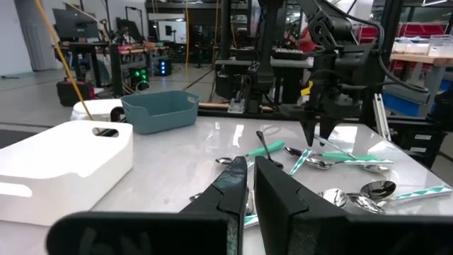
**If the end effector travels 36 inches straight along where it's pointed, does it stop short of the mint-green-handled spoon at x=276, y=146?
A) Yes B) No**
B

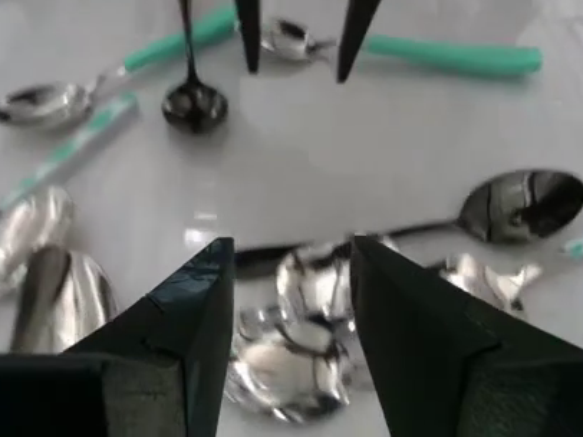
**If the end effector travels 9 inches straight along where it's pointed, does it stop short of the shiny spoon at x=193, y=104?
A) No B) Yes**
A

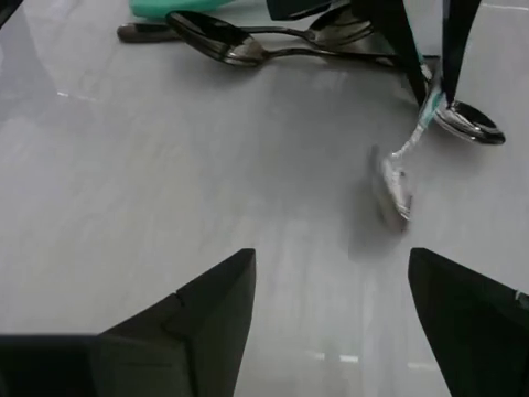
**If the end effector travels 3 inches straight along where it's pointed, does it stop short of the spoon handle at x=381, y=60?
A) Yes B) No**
A

